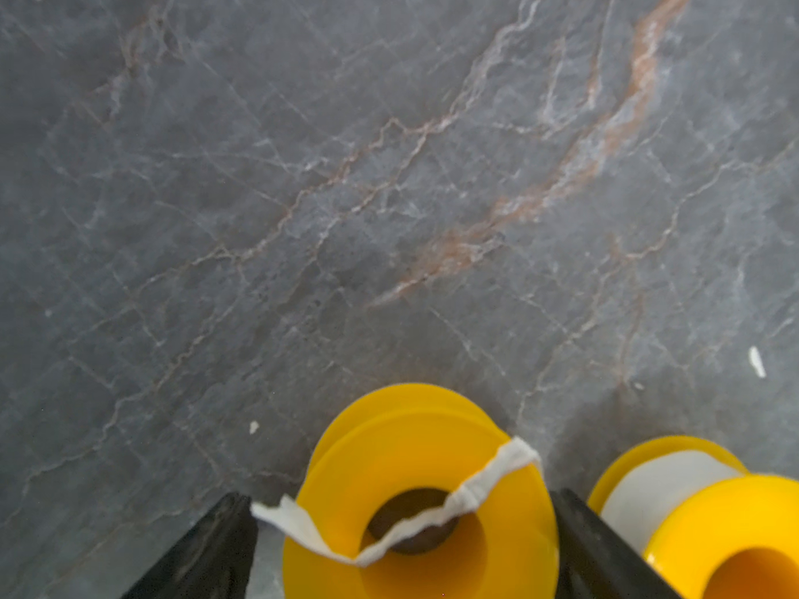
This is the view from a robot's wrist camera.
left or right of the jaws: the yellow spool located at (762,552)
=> Right
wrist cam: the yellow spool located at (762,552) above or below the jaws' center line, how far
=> Down 6 millimeters
